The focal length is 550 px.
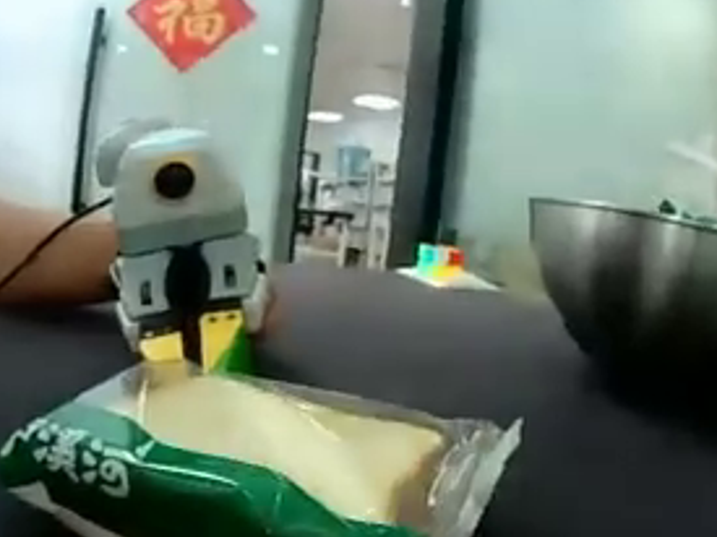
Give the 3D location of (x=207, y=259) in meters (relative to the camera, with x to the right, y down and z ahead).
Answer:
(-0.082, -0.006, 0.292)

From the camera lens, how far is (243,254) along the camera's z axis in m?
0.300

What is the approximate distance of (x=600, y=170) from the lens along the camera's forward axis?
2.255ft

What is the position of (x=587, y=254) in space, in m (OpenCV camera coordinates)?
(0.152, -0.013, 0.346)

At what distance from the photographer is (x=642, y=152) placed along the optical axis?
2.037 ft

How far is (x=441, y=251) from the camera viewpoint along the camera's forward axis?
82.4cm

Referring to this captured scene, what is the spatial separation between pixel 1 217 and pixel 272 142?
1.538 m

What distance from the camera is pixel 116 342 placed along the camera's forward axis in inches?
13.45

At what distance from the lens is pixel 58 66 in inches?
64.78

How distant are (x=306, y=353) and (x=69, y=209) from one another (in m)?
1.685

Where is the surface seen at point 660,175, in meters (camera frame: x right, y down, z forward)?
(0.365, -0.124, 0.596)

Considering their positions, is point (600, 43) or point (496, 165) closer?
point (600, 43)

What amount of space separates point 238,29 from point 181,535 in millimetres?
1920

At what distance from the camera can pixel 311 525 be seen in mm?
109

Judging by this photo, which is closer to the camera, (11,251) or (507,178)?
(11,251)

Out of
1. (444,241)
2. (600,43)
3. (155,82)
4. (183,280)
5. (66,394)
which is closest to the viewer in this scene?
(66,394)

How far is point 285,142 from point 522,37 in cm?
115.9

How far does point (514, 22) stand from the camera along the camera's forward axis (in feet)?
2.793

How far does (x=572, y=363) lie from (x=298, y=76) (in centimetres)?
164.5

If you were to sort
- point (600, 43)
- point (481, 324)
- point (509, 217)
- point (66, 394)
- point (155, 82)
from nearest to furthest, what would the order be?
point (66, 394)
point (481, 324)
point (600, 43)
point (509, 217)
point (155, 82)

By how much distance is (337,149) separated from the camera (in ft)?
6.349

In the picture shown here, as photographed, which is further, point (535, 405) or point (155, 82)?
point (155, 82)

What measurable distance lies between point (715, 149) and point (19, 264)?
68.9 centimetres
